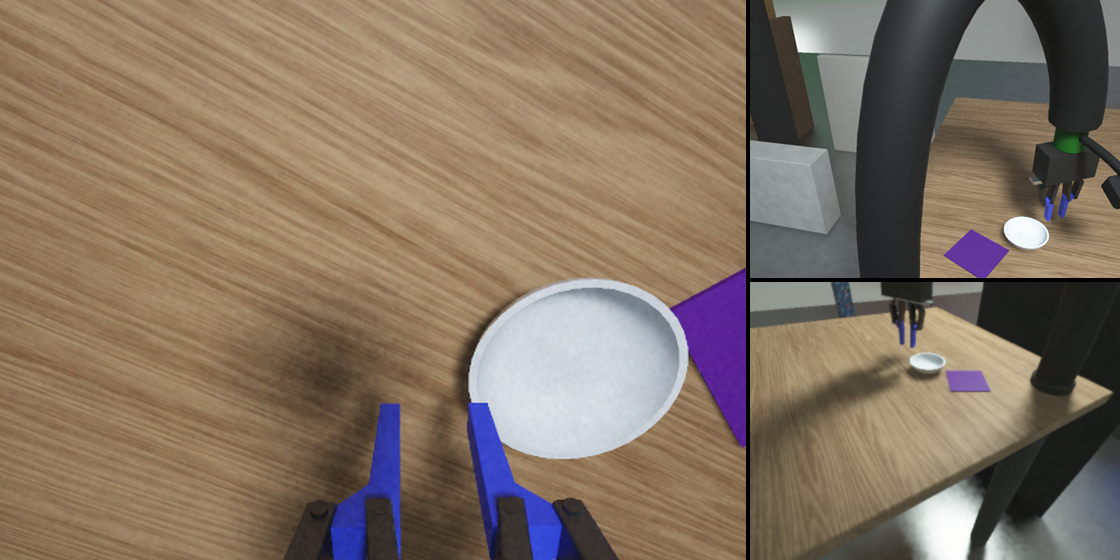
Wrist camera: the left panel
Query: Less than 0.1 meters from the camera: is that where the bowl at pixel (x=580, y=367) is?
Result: No
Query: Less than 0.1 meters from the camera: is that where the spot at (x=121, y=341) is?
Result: No
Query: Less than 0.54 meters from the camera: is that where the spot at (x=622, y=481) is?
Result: Yes
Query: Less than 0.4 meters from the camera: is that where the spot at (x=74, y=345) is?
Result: Yes
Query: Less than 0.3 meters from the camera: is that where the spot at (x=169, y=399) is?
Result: Yes
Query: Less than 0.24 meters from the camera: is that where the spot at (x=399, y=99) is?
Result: Yes
